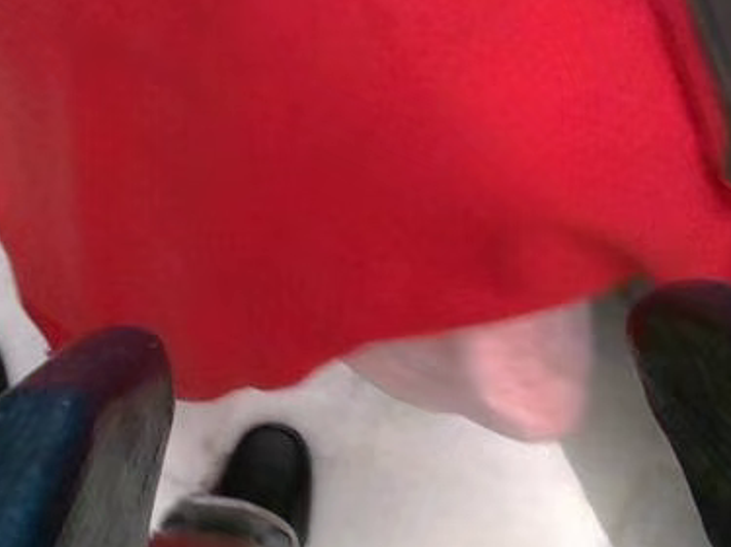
dist the surface at column 357, row 45 to the surface at column 661, row 37: 0.08 m
camera depth of the surface at column 236, row 6: 0.20 m
closer to viewer the surface at column 264, row 8 vs the surface at column 394, row 429: the surface at column 264, row 8
the surface at column 371, row 119 depth beyond the surface at column 55, row 384: 0.13 m
the surface at column 661, row 37 camera depth: 0.21 m
the surface at column 55, row 384 → the surface at column 264, row 8 length: 0.15 m
depth to the surface at column 357, row 45: 0.20 m
